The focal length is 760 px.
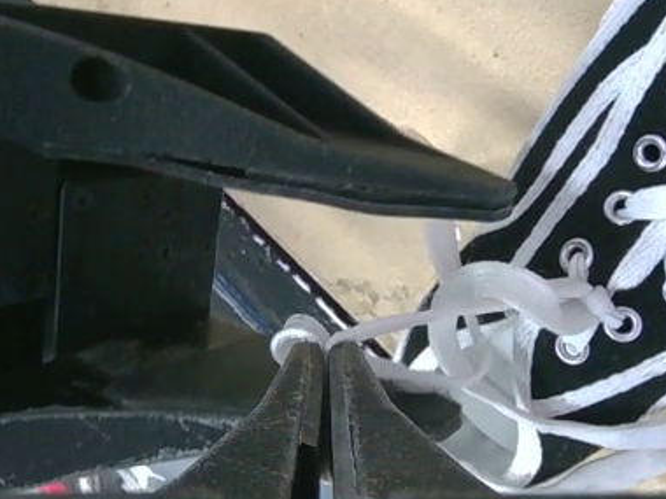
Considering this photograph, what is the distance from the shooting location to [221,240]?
44.8cm

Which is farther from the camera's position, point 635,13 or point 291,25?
point 291,25

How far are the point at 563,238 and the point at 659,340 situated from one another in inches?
1.31

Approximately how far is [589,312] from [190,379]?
9.4 centimetres

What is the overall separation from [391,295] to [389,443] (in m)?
0.264

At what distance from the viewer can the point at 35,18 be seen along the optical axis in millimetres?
142

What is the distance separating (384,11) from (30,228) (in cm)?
16.8

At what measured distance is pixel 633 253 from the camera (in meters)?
0.178

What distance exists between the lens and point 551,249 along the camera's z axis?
7.55 inches

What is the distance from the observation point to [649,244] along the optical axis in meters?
0.175

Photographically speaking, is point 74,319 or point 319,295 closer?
point 74,319

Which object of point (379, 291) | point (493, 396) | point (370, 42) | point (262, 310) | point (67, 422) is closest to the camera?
point (67, 422)

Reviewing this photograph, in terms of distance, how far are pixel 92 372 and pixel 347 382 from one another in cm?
7.1

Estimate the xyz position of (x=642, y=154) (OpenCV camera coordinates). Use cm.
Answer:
(7.0, -2.1, 17.3)

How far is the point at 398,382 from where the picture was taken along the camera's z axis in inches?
6.68

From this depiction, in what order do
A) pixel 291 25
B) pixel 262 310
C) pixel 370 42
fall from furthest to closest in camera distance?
pixel 262 310 → pixel 291 25 → pixel 370 42

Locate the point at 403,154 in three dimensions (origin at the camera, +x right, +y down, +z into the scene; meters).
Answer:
(0.014, -0.019, 0.153)

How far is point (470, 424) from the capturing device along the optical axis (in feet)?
0.684

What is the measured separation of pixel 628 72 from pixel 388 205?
71 mm

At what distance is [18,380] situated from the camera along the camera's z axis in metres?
0.156

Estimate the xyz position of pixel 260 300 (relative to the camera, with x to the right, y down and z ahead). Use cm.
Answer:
(-4.2, 3.0, 44.2)

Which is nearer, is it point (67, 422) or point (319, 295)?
point (67, 422)

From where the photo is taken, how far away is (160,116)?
0.134 meters
